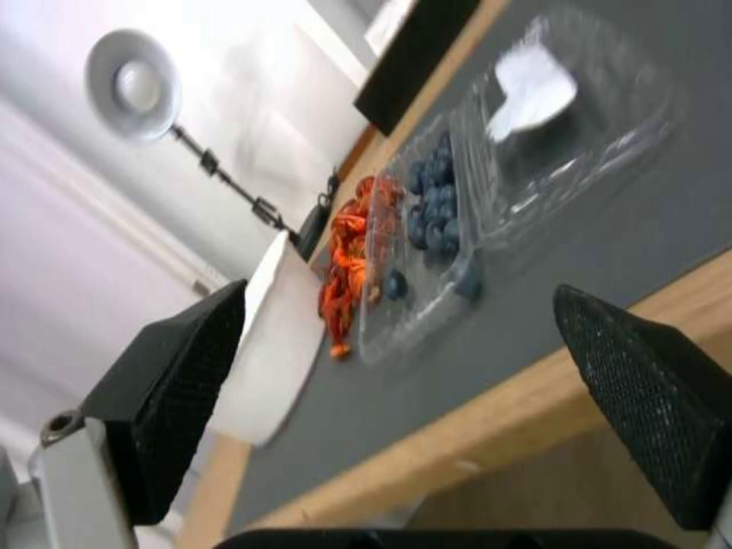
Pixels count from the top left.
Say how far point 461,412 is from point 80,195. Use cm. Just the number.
103.3

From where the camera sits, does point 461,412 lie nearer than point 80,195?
yes

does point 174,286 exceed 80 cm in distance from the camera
yes

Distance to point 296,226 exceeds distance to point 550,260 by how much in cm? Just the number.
82.7

